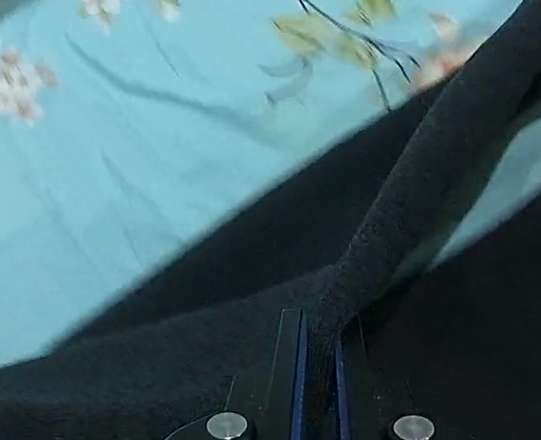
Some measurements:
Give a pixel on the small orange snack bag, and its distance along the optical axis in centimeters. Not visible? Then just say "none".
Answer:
none
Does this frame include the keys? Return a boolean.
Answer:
false
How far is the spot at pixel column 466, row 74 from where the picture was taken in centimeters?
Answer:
15.5 cm
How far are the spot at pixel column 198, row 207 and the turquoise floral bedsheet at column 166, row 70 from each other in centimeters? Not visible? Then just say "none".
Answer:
7.2 cm
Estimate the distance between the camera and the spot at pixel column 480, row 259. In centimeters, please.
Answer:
20.5 cm
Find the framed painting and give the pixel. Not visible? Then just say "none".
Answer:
none
